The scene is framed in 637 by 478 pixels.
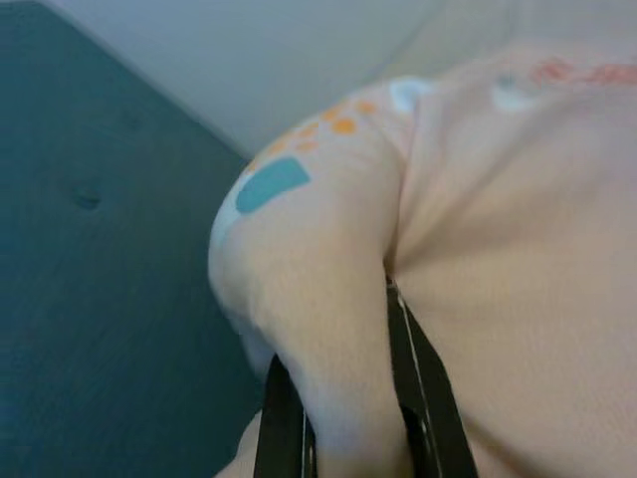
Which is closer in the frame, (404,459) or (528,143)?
(404,459)

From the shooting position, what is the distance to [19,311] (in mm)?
228

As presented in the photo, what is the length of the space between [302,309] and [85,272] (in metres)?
0.268

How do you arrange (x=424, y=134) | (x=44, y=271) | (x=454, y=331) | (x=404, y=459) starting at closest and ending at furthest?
(x=404, y=459) < (x=454, y=331) < (x=424, y=134) < (x=44, y=271)

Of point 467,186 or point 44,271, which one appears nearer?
point 467,186

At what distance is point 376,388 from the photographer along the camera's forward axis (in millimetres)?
63

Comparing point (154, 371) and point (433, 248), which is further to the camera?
point (154, 371)

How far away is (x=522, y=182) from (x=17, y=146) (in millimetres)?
366

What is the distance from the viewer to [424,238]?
0.363ft

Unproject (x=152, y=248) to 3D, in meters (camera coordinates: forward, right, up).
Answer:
(0.352, -0.145, -0.009)

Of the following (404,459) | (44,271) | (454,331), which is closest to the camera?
(404,459)

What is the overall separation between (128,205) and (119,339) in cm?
15.2

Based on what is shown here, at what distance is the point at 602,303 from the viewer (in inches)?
3.43

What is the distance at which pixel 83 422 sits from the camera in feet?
0.690

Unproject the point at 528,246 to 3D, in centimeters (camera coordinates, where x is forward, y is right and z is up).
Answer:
(10.3, 5.3, -0.2)

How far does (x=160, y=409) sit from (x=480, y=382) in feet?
0.740

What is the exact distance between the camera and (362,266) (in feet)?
0.249

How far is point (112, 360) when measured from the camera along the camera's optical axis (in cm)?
24.8

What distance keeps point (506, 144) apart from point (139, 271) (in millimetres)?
287

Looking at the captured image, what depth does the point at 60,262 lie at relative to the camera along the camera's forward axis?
0.893 feet

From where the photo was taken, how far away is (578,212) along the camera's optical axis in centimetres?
10.3

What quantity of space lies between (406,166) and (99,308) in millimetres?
236

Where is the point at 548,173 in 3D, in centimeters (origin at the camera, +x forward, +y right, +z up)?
(11.2, 6.3, 1.8)
